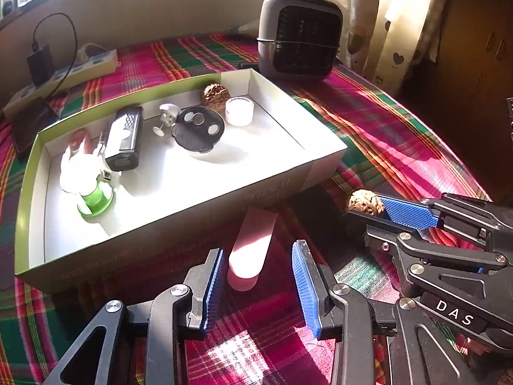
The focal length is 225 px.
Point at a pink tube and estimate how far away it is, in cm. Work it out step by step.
Pixel: (252, 246)
Edge pixels: (233, 245), (266, 255)
Apparent size = √((266 − 233)² + (255 − 245)²) = 34 px
True size ≈ 1.8 cm
Depth = focal length × true size ÷ apparent size = 225 × 1.8 ÷ 34 = 11.9 cm
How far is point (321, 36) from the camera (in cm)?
24.4
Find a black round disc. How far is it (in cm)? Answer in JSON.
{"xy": [198, 128], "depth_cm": 17.7}
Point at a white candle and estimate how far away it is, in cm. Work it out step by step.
Pixel: (239, 111)
Edge pixels: (225, 112), (254, 112)
Apparent size = 254 − 225 = 29 px
True size ≈ 2.7 cm
Depth = focal length × true size ÷ apparent size = 225 × 2.7 ÷ 29 = 20.9 cm
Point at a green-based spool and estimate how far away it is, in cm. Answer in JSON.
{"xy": [94, 197], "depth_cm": 12.9}
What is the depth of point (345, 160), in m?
0.20
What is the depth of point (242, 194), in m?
0.13
